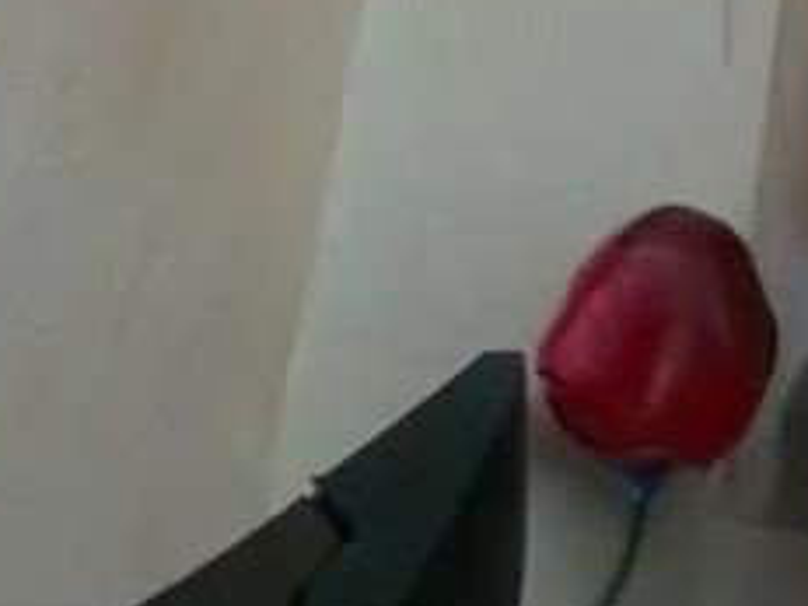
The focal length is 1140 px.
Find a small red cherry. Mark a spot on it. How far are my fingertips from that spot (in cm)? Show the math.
Where the fingertips would meet: at (681, 402), depth: about 11.0 cm
Small red cherry: at (659, 341), depth: about 10.1 cm
Forward = object depth - fingertip depth = 10.1 - 11.0 = -0.9 cm
Right of the fingertips: about -0.3 cm
Down from the fingertips: about -0.7 cm
Straight-line distance = sqrt(forward^2 + right^2 + down^2) = sqrt((-0.9)^2 + (-0.3)^2 + (-0.7)^2) = 1.2 cm
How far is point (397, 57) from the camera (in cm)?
12.1
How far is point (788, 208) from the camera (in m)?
0.116
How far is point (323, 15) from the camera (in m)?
0.123
